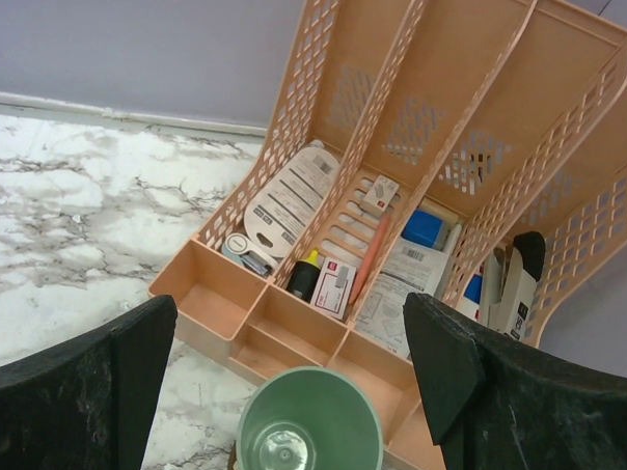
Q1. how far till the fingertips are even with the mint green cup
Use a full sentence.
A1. For the fingertips to be even with the mint green cup, the arm must advance 0.8 inches.

